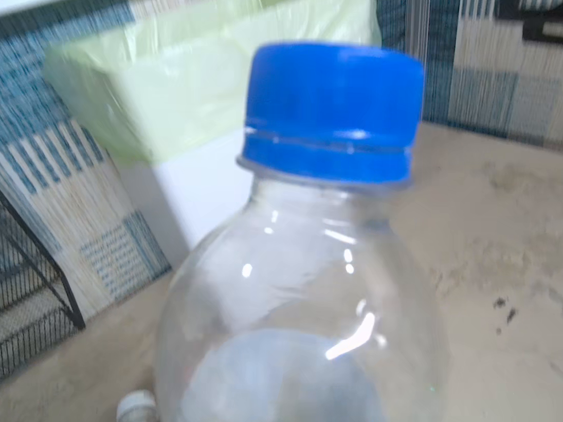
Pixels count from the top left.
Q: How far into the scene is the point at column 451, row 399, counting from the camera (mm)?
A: 332
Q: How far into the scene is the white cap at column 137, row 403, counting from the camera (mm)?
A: 337
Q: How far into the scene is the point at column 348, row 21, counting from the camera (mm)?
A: 360
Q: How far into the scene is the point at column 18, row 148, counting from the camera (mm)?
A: 421
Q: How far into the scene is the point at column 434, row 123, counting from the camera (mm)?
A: 851
